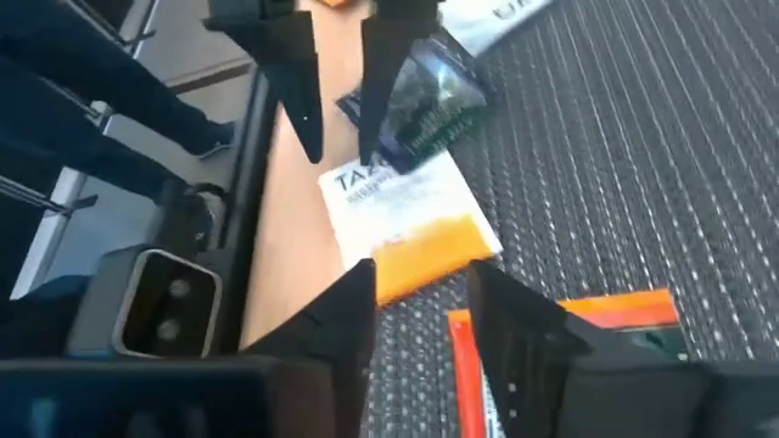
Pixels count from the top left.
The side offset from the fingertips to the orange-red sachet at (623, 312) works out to seventy-two millimetres right.
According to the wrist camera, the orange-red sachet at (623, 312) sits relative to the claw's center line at twenty-four millimetres down.
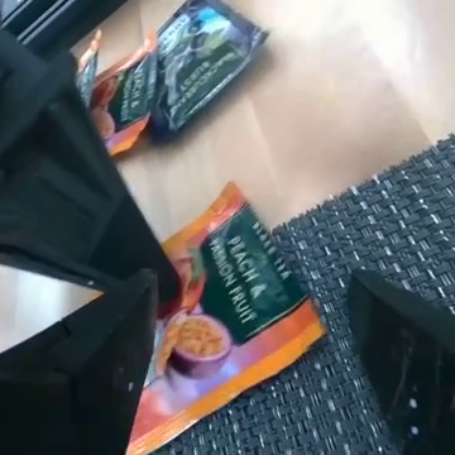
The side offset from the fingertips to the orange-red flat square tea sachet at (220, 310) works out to ten millimetres left.
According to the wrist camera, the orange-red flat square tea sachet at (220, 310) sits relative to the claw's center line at twelve millimetres down.
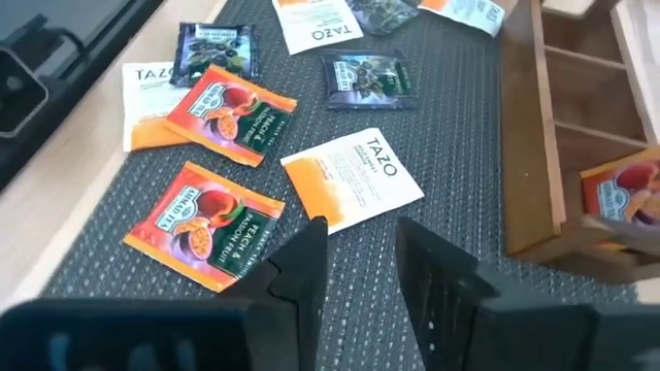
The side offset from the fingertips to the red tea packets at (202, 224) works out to eighty-nine millimetres left.
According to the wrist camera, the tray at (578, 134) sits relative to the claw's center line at nine millimetres up.
